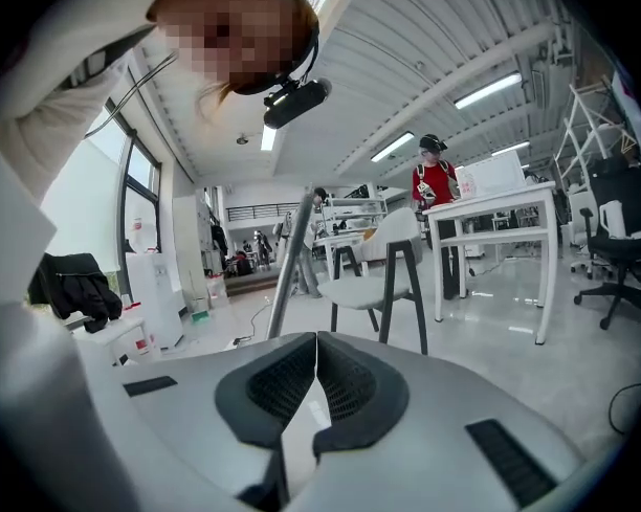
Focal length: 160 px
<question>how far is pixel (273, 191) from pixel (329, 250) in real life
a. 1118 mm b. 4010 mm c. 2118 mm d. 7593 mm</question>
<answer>b. 4010 mm</answer>
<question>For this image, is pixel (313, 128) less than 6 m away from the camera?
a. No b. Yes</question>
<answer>b. Yes</answer>
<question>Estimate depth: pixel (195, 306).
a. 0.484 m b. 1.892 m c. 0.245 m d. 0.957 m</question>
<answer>b. 1.892 m</answer>
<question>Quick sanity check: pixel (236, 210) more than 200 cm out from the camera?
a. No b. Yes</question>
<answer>b. Yes</answer>
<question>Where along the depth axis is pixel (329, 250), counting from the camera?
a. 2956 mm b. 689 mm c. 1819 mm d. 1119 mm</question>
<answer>c. 1819 mm</answer>
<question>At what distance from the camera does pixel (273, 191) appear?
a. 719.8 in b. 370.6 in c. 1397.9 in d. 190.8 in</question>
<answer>d. 190.8 in</answer>
